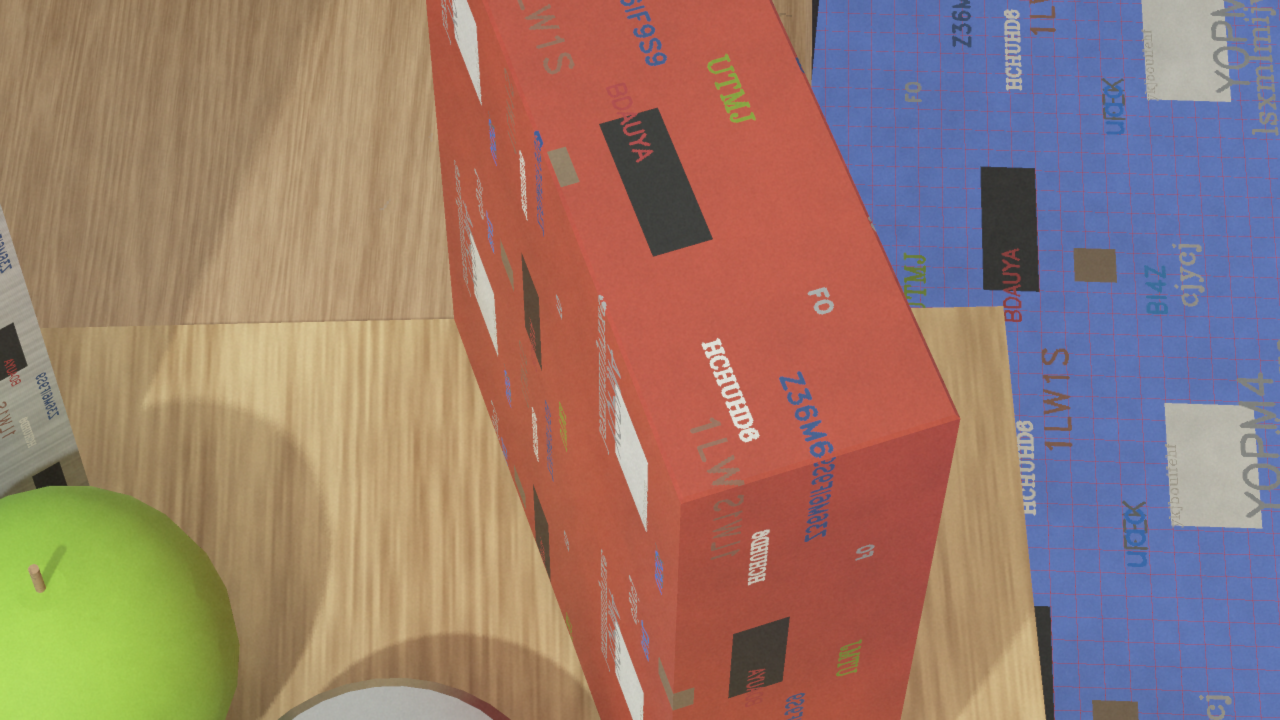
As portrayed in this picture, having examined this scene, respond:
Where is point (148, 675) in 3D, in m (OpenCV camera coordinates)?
(-0.115, 0.074, 0.733)

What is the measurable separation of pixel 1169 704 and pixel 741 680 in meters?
0.888

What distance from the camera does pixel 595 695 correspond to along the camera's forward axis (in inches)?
31.31

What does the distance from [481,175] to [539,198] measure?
0.250 ft

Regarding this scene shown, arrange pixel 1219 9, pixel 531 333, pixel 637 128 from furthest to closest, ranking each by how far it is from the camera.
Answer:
pixel 1219 9 → pixel 531 333 → pixel 637 128

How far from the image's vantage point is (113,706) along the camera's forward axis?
2.391ft

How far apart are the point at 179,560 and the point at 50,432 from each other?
0.061 meters

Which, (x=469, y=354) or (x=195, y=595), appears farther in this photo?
(x=469, y=354)

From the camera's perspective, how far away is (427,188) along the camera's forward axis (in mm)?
882

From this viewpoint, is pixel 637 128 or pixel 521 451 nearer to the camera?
pixel 637 128

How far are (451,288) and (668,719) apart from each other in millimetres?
195

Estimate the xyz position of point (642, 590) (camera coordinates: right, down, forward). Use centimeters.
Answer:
(0.1, 4.9, 66.8)

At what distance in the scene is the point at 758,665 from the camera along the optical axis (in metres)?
0.670

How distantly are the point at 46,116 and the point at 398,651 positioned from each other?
0.199 meters

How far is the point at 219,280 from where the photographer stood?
2.842 ft

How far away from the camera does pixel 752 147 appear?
2.066ft

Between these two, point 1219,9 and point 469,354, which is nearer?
point 469,354

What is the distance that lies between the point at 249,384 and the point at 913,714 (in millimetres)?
201

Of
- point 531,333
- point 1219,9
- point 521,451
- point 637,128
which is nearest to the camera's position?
point 637,128

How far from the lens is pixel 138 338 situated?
855 mm

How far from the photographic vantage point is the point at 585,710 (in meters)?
0.801

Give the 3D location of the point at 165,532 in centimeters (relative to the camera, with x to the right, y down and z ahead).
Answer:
(-11.5, 4.2, 75.5)

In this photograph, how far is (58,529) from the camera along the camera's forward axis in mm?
742
